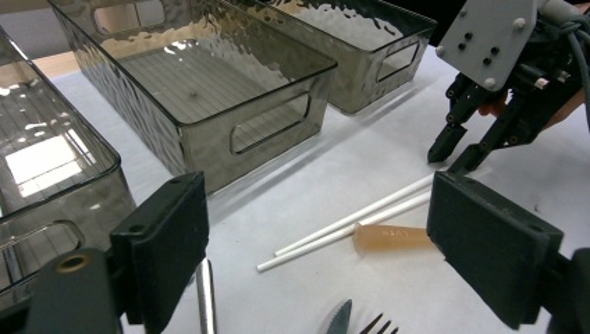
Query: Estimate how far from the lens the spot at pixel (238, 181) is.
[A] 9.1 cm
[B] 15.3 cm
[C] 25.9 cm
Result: [C] 25.9 cm
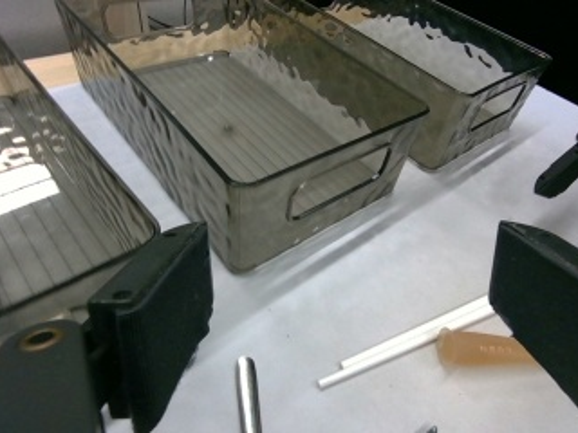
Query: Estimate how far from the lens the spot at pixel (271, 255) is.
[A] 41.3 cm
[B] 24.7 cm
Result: [B] 24.7 cm
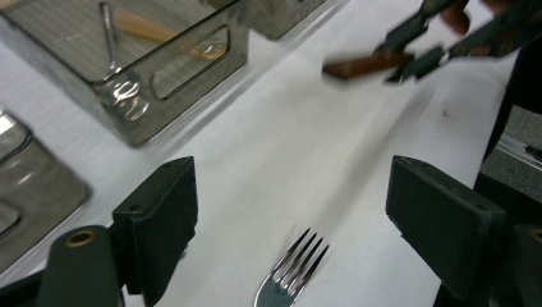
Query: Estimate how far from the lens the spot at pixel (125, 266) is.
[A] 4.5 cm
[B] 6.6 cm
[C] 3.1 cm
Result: [B] 6.6 cm
